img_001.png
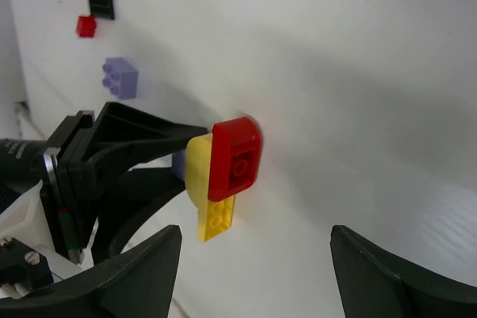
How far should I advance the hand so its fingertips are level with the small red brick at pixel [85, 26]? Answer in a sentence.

The fingertips would draw level with the small red brick at pixel [85, 26] after a forward move of 28.0cm.

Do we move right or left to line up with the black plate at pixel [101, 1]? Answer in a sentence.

Relative to the gripper, the black plate at pixel [101, 1] is on the left.

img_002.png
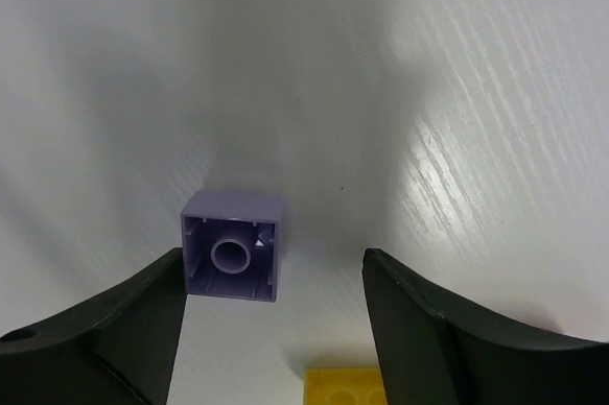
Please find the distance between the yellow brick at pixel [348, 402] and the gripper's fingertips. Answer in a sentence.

The yellow brick at pixel [348, 402] lies roughly 6.7cm from the fingertips.

